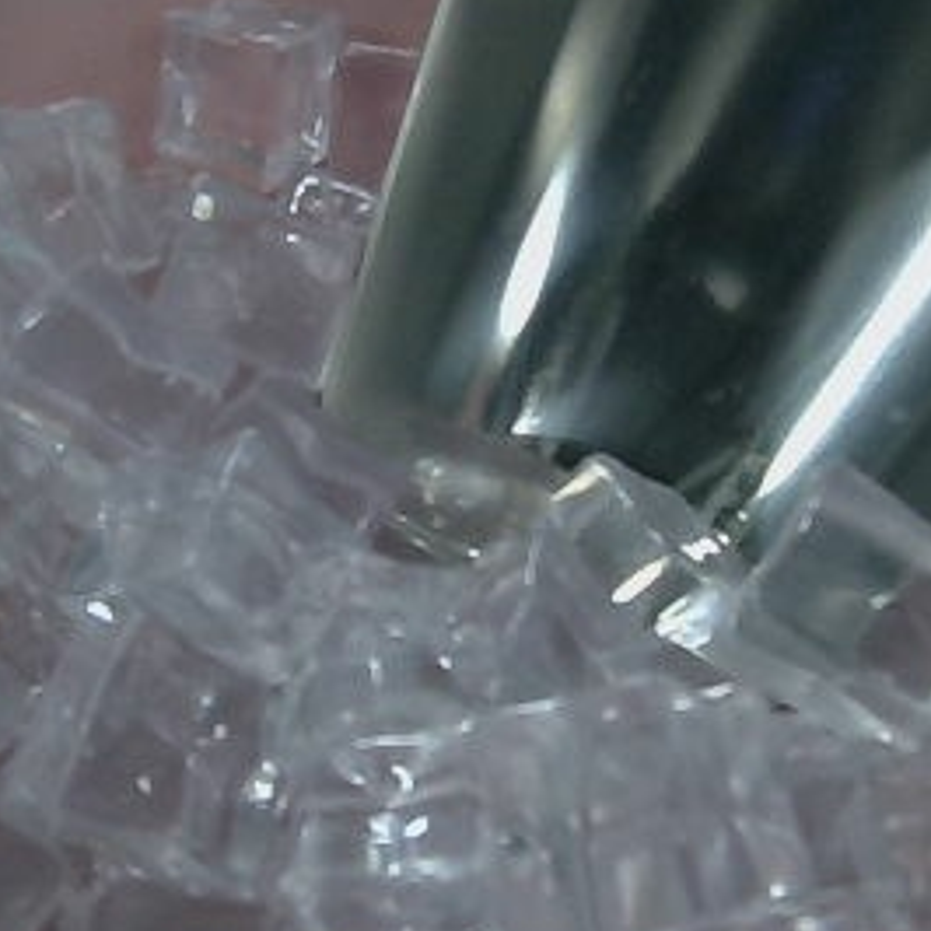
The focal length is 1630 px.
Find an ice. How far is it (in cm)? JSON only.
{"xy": [246, 71], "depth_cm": 24.2}
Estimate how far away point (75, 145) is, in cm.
23.0
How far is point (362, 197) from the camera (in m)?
0.241
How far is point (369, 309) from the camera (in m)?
0.216
